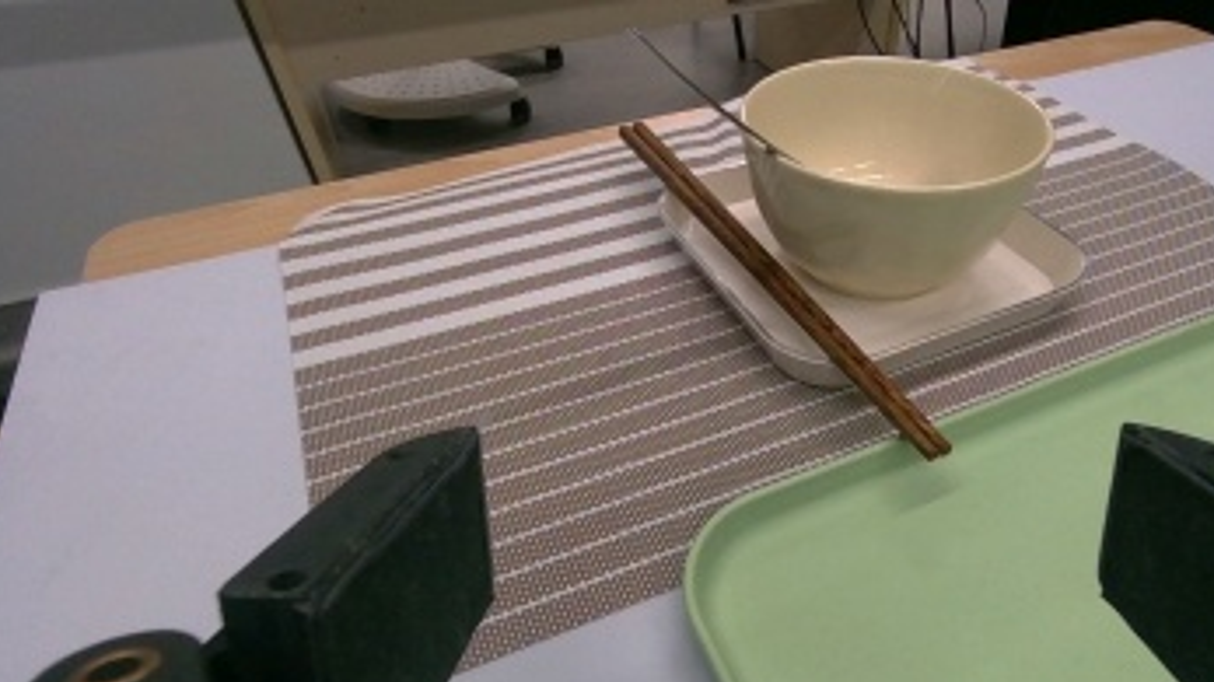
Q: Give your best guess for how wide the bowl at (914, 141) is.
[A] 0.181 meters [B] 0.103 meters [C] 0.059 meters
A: B
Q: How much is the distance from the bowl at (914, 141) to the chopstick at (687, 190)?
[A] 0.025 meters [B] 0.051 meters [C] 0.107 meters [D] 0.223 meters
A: C
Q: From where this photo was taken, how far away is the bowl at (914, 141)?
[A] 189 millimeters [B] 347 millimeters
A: B
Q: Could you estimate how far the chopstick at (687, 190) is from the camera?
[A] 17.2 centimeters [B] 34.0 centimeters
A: B
